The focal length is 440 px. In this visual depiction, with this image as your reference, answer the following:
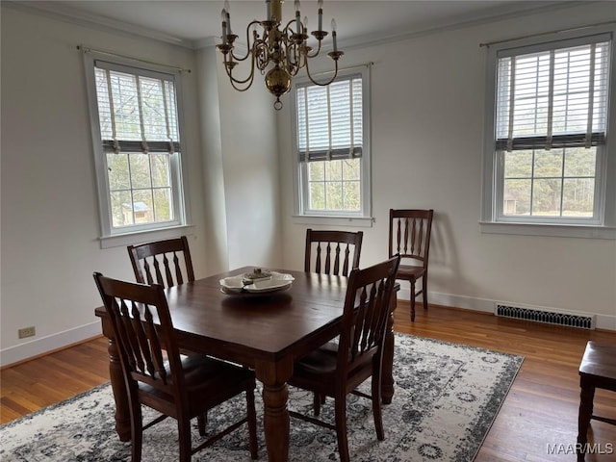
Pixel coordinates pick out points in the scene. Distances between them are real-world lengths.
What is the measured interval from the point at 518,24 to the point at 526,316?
2.53 meters

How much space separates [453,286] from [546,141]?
5.07 feet

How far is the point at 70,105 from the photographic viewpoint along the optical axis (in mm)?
3541

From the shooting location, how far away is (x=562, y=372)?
114 inches

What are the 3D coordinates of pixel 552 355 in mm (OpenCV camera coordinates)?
(1772, 902, 3166)

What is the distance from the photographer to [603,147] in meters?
3.49

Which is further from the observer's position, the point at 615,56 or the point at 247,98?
the point at 247,98

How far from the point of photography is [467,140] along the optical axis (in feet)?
13.3

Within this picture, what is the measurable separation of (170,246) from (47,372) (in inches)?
56.3

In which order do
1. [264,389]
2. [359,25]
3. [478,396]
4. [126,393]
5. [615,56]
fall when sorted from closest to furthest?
[264,389] < [126,393] < [478,396] < [615,56] < [359,25]

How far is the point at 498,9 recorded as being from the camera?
3.68 meters

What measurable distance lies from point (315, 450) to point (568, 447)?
123cm

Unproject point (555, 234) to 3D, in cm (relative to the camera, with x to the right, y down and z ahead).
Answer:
(211, 3, 373)

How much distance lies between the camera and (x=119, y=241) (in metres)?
3.94

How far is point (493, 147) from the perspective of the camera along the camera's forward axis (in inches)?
155

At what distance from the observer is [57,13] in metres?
3.39

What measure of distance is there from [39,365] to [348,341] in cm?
269

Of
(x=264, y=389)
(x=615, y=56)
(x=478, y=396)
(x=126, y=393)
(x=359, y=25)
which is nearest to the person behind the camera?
(x=264, y=389)

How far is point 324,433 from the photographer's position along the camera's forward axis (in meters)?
2.29

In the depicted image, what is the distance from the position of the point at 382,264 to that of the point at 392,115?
2921 mm

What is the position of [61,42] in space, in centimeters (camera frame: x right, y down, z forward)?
(-195, -149, 346)

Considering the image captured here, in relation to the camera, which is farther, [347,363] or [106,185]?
[106,185]

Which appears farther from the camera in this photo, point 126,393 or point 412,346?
point 412,346
